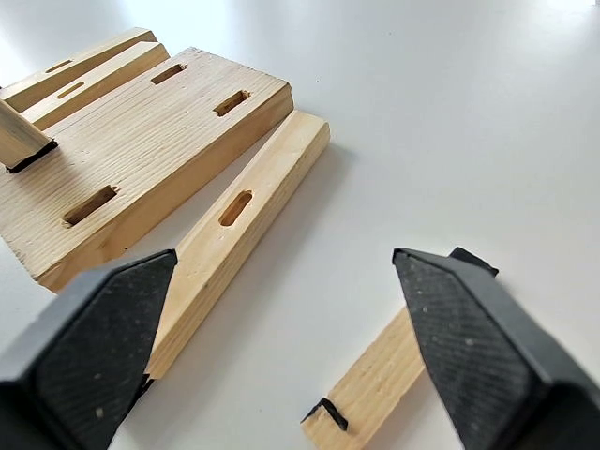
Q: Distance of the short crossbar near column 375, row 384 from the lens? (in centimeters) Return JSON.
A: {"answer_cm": 12.9}
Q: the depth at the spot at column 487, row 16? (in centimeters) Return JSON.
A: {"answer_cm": 32.0}
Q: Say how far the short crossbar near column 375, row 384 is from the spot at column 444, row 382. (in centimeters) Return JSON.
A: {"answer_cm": 6.4}
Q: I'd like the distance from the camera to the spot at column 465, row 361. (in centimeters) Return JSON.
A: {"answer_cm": 6.4}
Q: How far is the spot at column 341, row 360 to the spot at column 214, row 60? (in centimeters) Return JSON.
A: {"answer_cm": 27.9}
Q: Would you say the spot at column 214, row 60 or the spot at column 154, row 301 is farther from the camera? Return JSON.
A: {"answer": "spot at column 214, row 60"}
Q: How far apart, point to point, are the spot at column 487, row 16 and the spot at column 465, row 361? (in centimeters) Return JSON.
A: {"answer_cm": 42.3}
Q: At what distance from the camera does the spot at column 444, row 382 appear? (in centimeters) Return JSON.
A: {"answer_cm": 7.2}
